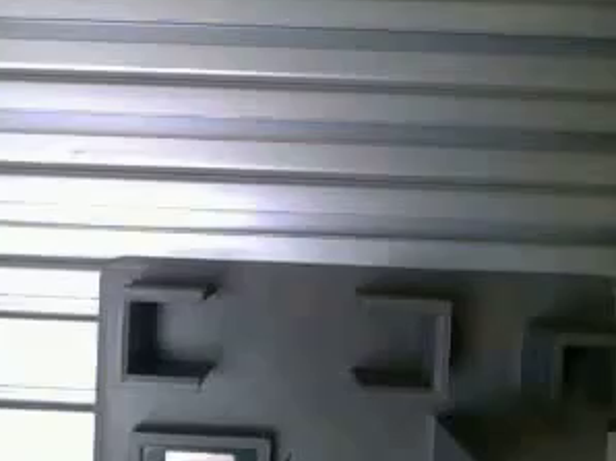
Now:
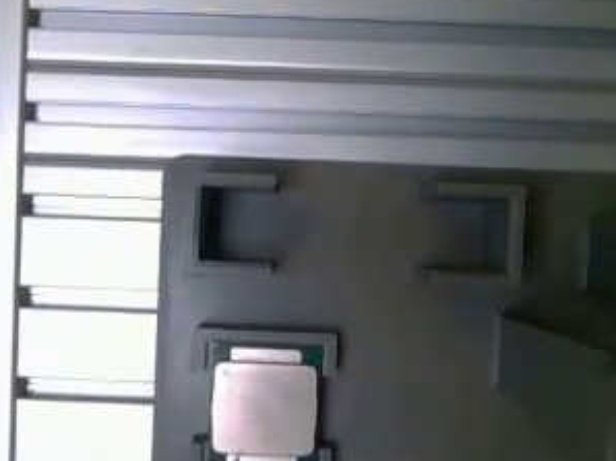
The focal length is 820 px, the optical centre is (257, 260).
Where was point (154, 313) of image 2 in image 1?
[92, 411]
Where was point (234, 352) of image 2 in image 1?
[168, 456]
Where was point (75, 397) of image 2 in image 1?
out of view
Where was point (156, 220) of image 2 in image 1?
[94, 318]
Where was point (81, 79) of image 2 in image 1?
[20, 180]
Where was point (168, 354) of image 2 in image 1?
[105, 456]
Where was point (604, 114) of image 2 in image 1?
[541, 215]
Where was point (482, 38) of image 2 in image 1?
[419, 139]
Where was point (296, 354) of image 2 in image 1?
[230, 458]
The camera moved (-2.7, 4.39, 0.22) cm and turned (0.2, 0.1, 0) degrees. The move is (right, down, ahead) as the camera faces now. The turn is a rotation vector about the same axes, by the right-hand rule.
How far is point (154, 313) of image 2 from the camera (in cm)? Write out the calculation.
Same point in image 1: (92, 411)
Lens distortion: small
With the camera's turn undone = (92, 411) rotated by (-0.2, -0.1, 0) degrees = (90, 414)
Disparity in y = 414 - 313 = 101 px
Pixels from centre = 414 - 260 = 154 px
Depth = (focal length × move down - pixels from centre × move ahead) / disparity = (820 × 4.39 - 154 × 0.22) / 101 = (3599.8 - 33.88) / 101 = 3565.92 / 101 = 35.3 cm
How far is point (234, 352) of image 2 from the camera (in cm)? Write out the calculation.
Same point in image 1: (168, 456)
Lens distortion: small
With the camera's turn undone = (168, 456) rotated by (-0.2, -0.1, 0) degrees = (166, 459)
Disparity in y = 459 - 352 = 107 px
Pixels from centre = 459 - 260 = 199 px
Depth = (focal length × move down - pixels from centre × move ahead) / disparity = (820 × 4.39 - 199 × 0.22) / 107 = (3599.8 - 43.78) / 107 = 3556.02 / 107 = 33.2 cm
